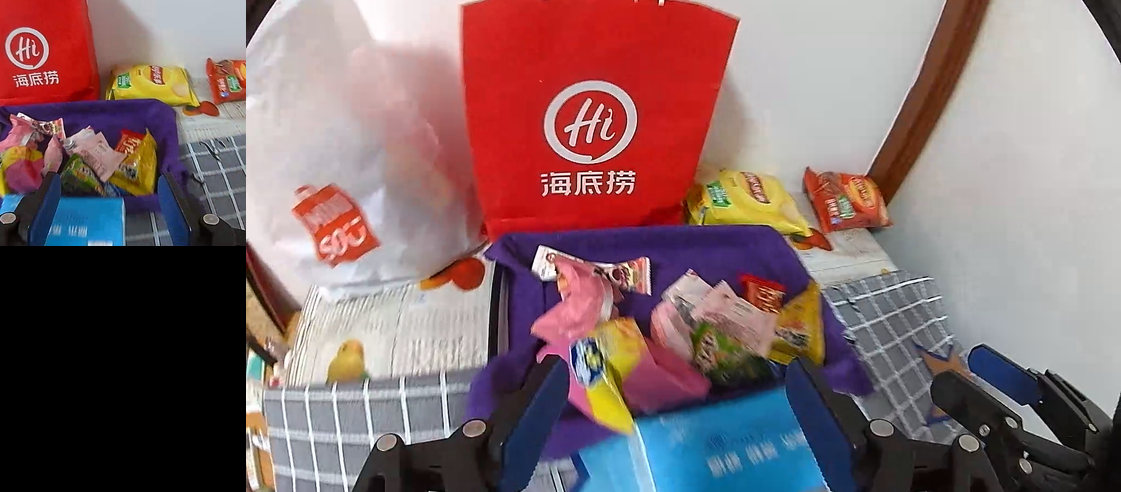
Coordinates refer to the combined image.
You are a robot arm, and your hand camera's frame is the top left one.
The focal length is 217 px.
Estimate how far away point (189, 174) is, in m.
0.308
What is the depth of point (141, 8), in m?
0.403
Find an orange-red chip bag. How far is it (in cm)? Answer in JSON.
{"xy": [241, 79], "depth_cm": 43.1}
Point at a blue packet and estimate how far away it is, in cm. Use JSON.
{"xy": [84, 234], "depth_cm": 20.3}
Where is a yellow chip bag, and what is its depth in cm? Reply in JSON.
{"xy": [154, 84], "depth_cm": 43.1}
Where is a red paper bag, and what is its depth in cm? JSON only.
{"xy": [32, 37], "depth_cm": 33.4}
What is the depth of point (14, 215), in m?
0.073
